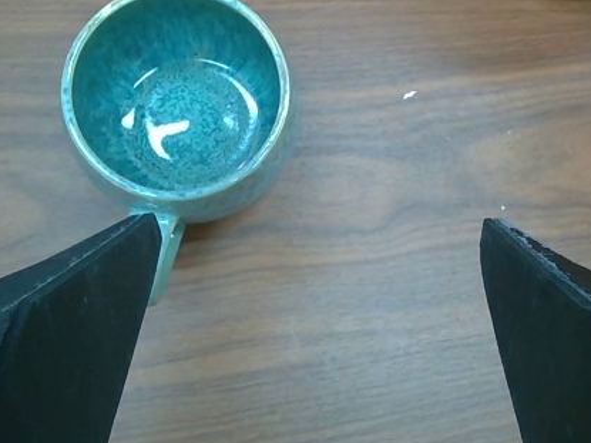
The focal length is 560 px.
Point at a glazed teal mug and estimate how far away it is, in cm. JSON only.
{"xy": [178, 110], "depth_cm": 29.7}
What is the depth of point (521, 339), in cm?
11.5
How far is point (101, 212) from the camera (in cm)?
29.2
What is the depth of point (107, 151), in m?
0.268
